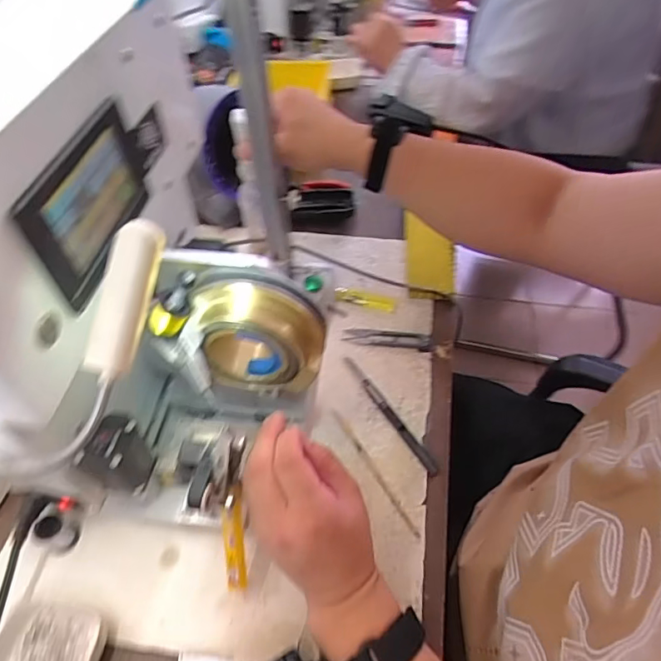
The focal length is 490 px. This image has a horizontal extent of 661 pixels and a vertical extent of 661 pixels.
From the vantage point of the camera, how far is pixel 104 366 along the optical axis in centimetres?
26.6

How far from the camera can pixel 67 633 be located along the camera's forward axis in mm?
412

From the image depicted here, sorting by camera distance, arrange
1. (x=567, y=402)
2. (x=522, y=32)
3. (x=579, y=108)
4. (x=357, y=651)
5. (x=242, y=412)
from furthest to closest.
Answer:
1. (x=579, y=108)
2. (x=522, y=32)
3. (x=567, y=402)
4. (x=242, y=412)
5. (x=357, y=651)

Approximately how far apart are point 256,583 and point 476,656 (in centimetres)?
19.9

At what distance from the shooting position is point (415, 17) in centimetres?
109.8

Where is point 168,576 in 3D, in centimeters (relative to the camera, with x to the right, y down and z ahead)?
(-14.3, 21.7, 43.4)

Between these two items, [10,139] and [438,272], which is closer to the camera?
[10,139]

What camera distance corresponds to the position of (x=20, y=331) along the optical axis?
0.948ft

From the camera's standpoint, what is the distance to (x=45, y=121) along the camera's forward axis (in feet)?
0.937

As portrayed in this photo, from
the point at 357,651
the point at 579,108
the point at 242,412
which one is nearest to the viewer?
the point at 357,651

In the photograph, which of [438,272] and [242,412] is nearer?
[242,412]

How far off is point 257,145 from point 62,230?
24.7cm

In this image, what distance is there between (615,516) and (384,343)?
1.010 ft

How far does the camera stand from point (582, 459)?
1.369 ft

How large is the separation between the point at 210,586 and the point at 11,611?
0.516 ft

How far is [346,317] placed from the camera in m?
0.626

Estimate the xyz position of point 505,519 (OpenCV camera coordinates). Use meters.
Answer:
(0.174, 0.189, 0.491)

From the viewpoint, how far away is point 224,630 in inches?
15.98

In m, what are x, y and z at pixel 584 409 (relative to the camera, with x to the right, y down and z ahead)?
(0.326, 0.101, 0.631)

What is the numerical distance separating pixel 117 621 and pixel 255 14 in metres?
0.935

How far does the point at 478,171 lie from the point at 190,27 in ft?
2.557

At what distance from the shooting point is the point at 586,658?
0.988 feet
